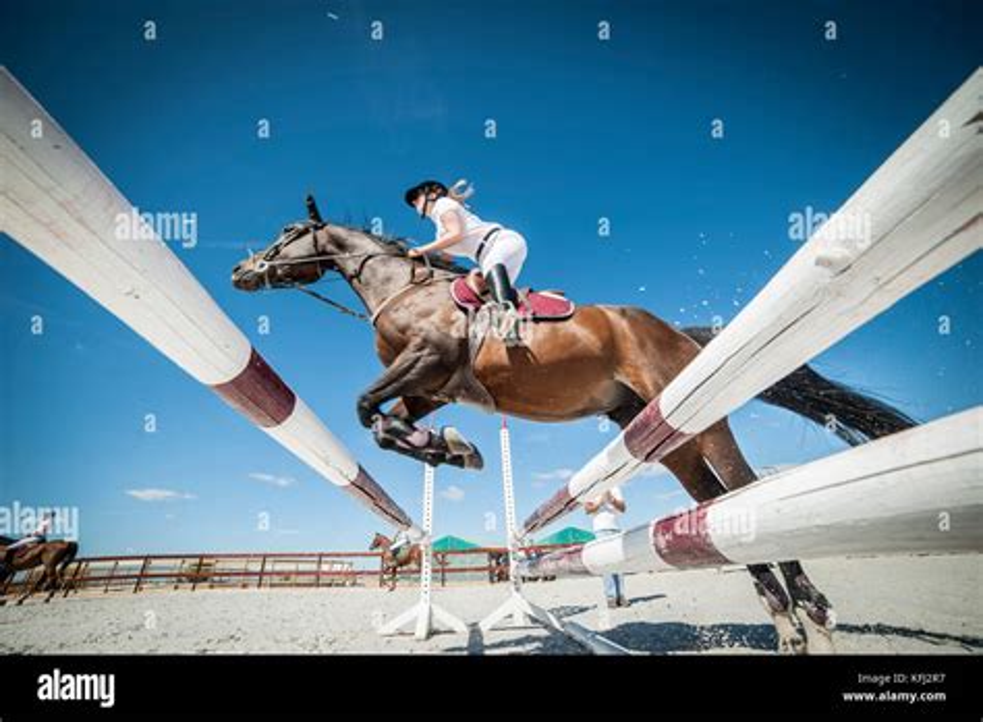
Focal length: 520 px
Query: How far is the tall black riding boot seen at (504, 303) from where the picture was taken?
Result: 193.0 centimeters
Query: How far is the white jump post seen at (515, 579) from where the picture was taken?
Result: 370.8 centimeters
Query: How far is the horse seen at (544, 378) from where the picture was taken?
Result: 196.6 centimeters
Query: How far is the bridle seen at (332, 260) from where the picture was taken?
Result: 249.2 centimeters
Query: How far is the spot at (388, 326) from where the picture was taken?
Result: 214.6 centimeters
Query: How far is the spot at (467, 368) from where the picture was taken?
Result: 205.0 centimeters
